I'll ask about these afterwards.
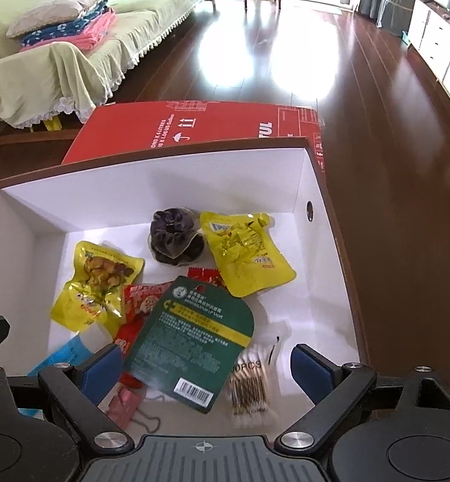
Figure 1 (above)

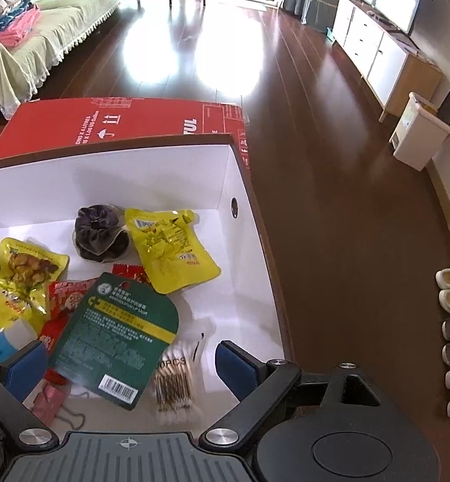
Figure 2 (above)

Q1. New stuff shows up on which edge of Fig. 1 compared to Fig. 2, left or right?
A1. left

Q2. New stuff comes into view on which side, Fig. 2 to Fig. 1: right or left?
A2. left

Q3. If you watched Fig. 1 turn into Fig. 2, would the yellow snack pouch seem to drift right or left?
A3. left

